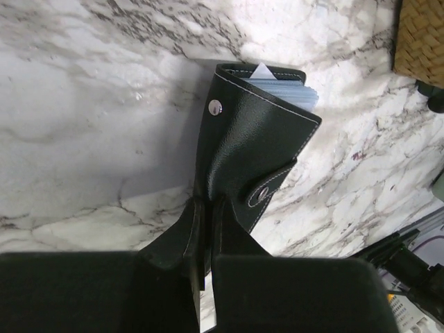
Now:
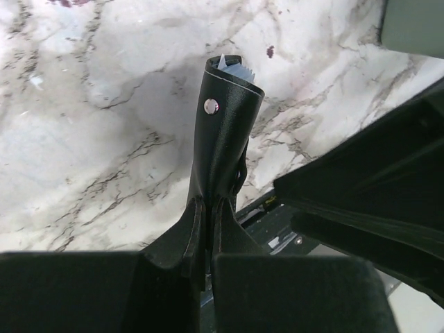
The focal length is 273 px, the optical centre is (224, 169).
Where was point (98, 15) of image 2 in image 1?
[358, 164]
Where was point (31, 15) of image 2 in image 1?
[342, 162]
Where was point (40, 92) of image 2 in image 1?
[317, 195]
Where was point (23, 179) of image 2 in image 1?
[278, 236]
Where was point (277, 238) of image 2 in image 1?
hidden
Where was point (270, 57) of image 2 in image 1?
[390, 190]
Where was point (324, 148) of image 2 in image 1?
[373, 240]
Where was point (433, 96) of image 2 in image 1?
moved
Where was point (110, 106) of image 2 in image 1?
[329, 205]
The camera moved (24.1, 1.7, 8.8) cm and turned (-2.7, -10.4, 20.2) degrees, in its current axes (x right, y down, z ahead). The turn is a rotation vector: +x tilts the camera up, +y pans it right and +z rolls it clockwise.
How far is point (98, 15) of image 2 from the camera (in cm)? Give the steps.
Match in image 1: (358, 164)
Lens distortion: small
With the camera's turn undone = (358, 164) rotated by (2.7, 10.4, -20.2) degrees = (412, 89)
Parallax in x = 412 - 98 = 314 px
Pixels from centre = 412 - 224 = 188 px
Depth = (focal length * move right - pixels from centre * move ahead) / parallax = (273 * 24.1 - 188 * 8.8) / 314 = (6579.3 - 1654.4) / 314 = 4924.9 / 314 = 15.7 cm
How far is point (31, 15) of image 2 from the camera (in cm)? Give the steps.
Match in image 1: (342, 162)
Lens distortion: small
With the camera's turn undone = (342, 162) rotated by (2.7, 10.4, -20.2) degrees = (393, 94)
Parallax in x = 393 - 31 = 362 px
Pixels from centre = 393 - 224 = 169 px
Depth = (focal length * move right - pixels from centre * move ahead) / parallax = (273 * 24.1 - 169 * 8.8) / 362 = (6579.3 - 1487.2) / 362 = 5092.1 / 362 = 14.1 cm
